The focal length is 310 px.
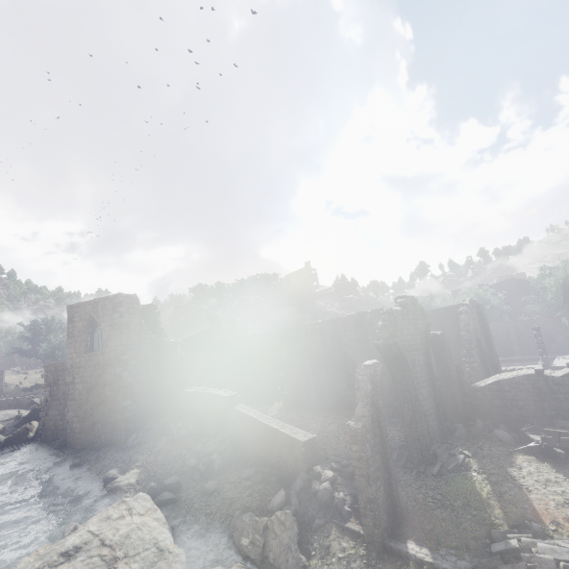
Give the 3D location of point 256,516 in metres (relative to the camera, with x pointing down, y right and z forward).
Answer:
(9.01, -1.10, 11.68)

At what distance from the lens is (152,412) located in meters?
24.9

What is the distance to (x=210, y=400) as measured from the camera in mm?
19676

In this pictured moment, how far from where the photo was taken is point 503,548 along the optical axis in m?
8.60

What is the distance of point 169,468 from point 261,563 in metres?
9.39

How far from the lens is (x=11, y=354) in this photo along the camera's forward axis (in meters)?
58.9

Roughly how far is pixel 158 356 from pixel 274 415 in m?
11.5

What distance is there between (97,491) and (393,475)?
652 inches

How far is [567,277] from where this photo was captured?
38.1m

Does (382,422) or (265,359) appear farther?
(265,359)

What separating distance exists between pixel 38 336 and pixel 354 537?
7582 centimetres

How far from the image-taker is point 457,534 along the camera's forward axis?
9.71 meters

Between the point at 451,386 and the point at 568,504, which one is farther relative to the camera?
the point at 451,386

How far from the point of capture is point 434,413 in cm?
1510

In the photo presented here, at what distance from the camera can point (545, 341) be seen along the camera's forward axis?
38.1 metres

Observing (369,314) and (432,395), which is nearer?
(432,395)

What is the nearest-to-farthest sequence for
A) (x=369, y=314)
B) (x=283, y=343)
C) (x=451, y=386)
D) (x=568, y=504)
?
1. (x=568, y=504)
2. (x=451, y=386)
3. (x=369, y=314)
4. (x=283, y=343)

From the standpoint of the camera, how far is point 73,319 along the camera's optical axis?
84.2ft

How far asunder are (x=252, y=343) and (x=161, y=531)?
65.7ft

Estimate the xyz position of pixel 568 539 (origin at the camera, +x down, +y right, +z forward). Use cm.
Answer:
(706, 781, 835)

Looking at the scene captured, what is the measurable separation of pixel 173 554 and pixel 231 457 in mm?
6026

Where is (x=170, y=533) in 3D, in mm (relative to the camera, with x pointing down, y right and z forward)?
(9915, -4507, 11940)

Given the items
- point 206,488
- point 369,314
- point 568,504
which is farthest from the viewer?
point 369,314
